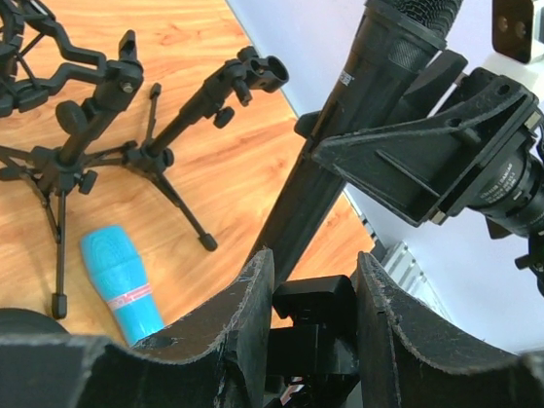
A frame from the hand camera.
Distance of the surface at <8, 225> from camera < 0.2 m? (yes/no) no
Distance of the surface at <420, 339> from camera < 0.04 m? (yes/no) no
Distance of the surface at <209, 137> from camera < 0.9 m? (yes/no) yes
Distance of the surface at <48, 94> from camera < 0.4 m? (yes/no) yes
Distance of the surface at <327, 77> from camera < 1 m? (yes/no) yes
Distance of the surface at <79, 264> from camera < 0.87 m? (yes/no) yes
